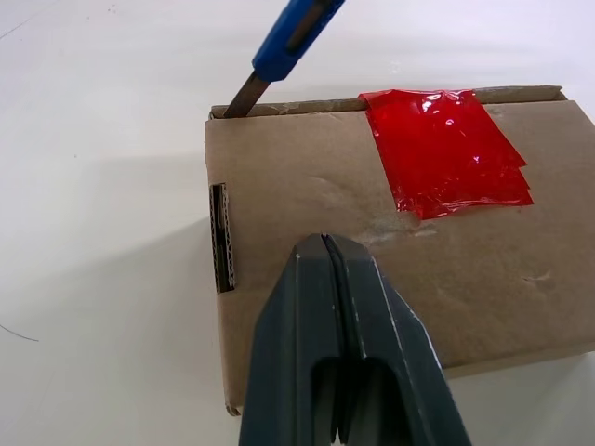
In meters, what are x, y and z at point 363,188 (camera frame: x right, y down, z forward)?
(0.021, -0.011, 0.114)

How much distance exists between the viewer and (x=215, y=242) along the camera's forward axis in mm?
102

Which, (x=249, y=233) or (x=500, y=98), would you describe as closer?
(x=249, y=233)

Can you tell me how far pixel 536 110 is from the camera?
0.453 ft

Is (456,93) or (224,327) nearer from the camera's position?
(224,327)

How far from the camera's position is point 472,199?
11.0 cm

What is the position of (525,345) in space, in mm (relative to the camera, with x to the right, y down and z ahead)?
(59, 31, 94)

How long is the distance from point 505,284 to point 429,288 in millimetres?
22

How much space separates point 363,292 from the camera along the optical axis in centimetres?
6.7

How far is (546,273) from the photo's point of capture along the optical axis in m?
0.10

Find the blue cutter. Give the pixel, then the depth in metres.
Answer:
(296,26), 0.104 metres

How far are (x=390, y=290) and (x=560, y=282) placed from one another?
0.07 m

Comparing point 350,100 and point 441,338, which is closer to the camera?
point 441,338

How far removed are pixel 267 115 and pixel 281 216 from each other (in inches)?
1.68

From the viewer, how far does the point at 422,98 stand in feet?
0.44

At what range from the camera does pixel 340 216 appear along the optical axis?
0.362 feet

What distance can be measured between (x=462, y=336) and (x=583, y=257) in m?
0.05

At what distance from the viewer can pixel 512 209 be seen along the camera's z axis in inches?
4.43
